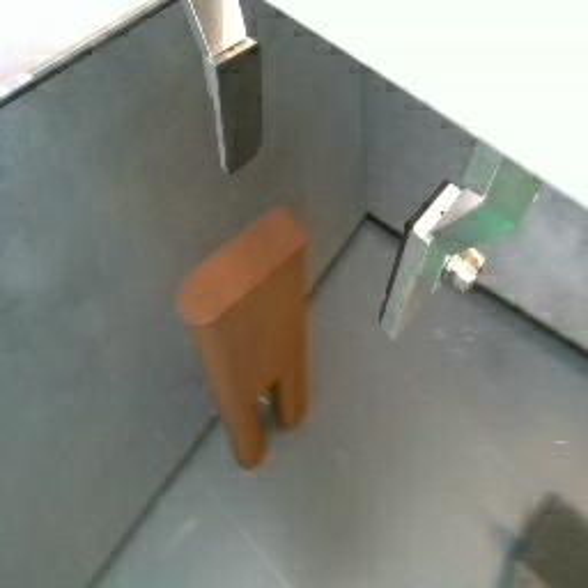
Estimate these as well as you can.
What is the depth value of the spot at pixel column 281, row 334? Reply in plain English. 7.9 inches or so.
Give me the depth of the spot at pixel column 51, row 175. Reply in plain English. It's 8.9 inches away.
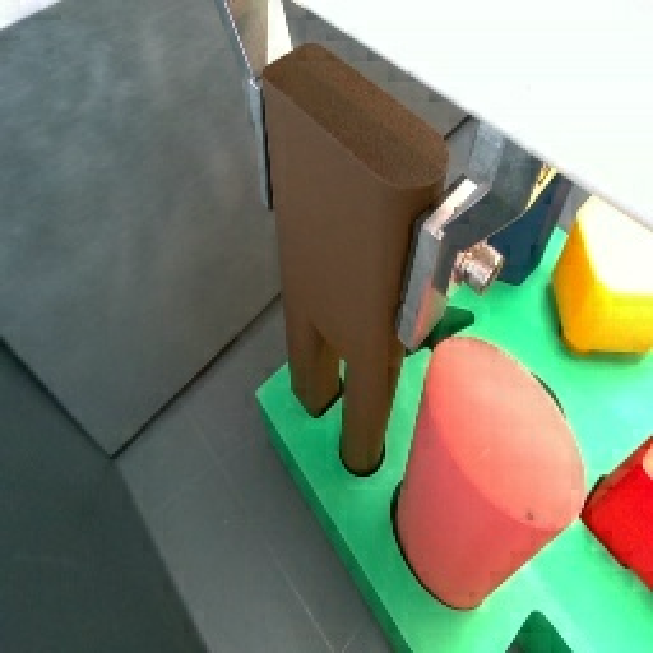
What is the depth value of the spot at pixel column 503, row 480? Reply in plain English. 4.4 inches or so.
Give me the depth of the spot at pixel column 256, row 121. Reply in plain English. It's 5.7 inches away.
